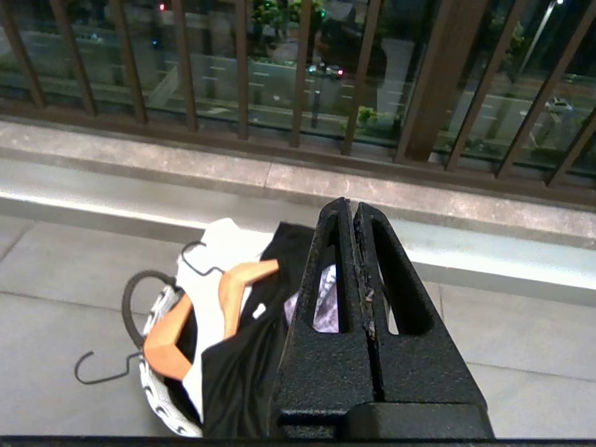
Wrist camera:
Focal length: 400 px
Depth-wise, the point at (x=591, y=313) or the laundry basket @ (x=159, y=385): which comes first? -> laundry basket @ (x=159, y=385)
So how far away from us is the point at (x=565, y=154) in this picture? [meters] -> 0.878
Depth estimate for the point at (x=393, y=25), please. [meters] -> 0.787
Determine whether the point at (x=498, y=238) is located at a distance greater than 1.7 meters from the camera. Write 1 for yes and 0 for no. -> 0
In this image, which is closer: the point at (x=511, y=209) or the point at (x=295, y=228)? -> point at (x=295, y=228)
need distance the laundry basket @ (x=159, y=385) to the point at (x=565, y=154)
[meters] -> 0.942
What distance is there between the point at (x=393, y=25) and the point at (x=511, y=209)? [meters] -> 0.512
